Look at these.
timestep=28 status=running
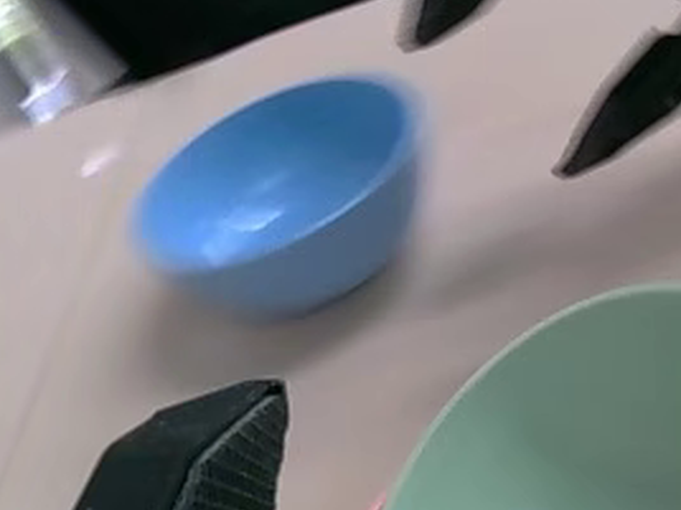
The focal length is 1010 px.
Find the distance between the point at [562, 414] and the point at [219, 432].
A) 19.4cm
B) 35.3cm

A)

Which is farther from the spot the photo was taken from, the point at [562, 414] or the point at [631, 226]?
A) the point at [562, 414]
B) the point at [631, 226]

B)

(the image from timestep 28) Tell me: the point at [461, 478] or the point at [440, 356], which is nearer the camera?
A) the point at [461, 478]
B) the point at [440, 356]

A)

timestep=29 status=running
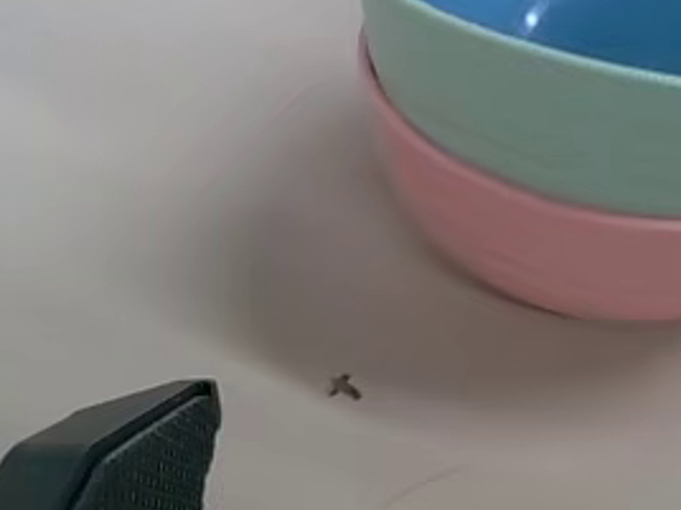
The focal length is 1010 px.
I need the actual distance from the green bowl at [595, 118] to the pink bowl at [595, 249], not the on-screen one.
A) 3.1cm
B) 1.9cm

A)

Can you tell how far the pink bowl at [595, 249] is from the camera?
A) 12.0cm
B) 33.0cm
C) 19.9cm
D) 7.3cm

C)

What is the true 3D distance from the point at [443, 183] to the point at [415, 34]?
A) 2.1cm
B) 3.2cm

B)

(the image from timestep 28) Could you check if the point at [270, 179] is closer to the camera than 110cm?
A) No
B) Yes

B)

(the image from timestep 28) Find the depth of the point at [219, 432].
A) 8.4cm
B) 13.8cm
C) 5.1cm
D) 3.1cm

A)

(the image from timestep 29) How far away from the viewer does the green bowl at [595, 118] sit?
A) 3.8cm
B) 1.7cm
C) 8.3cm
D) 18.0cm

D)

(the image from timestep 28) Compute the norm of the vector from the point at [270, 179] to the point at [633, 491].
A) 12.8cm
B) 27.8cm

B)

